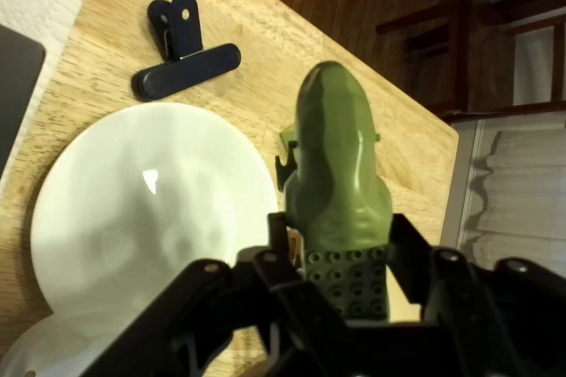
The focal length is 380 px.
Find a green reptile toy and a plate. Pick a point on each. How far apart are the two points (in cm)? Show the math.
Green reptile toy: at (335, 191), depth ≈ 14.2 cm
Plate: at (156, 200), depth ≈ 26.6 cm
Gap across the image ≈ 10.2 cm
Depth gap = 26.6 − 14.2 = 12.4 cm
Total distance = √(gap across the image² + depth gap²) = √(10.2² + 12.4²) = 16.1 cm
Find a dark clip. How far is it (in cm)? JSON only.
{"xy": [191, 66], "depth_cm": 26.5}
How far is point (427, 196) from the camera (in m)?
0.468
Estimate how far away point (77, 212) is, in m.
0.233
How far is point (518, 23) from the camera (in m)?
1.651
